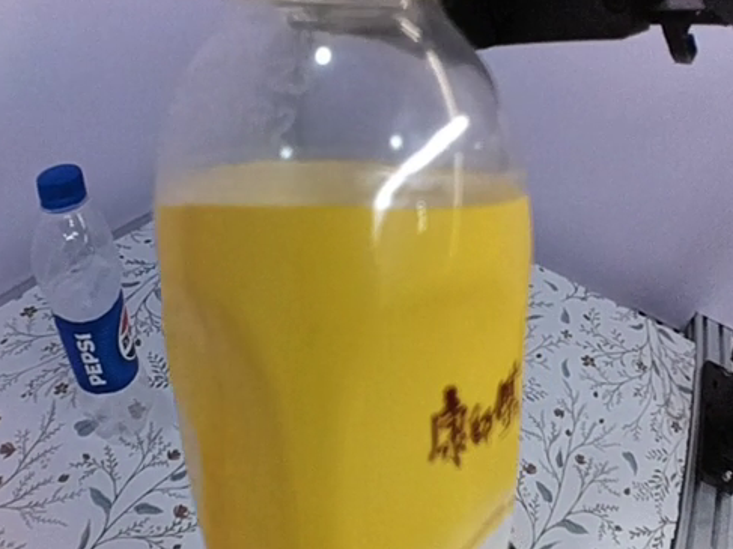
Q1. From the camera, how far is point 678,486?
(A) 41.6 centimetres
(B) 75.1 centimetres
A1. A

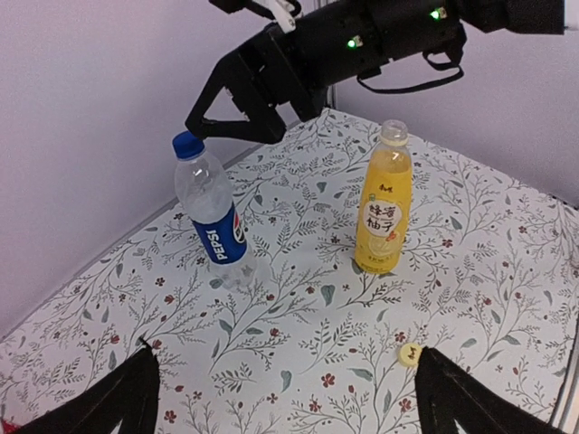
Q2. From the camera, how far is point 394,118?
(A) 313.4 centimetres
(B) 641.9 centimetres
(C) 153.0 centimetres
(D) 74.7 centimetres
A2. D

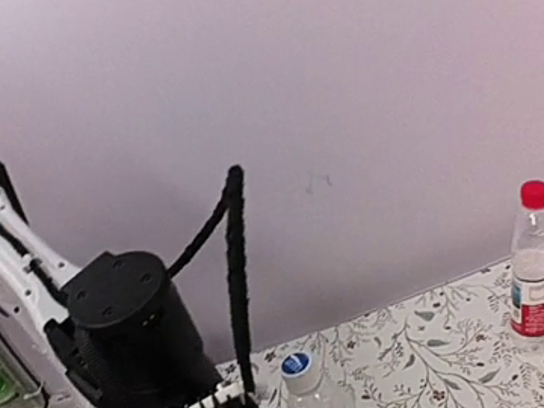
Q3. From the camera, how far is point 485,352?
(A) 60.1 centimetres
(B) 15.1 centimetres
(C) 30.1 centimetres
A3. A

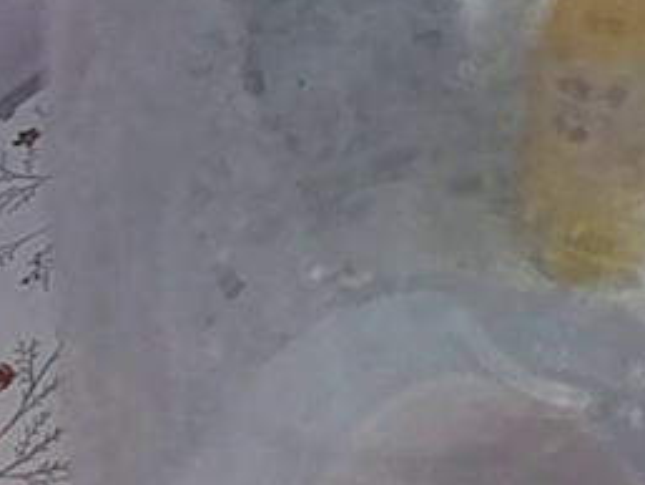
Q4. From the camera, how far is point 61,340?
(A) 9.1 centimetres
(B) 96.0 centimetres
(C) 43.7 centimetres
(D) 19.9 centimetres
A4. C

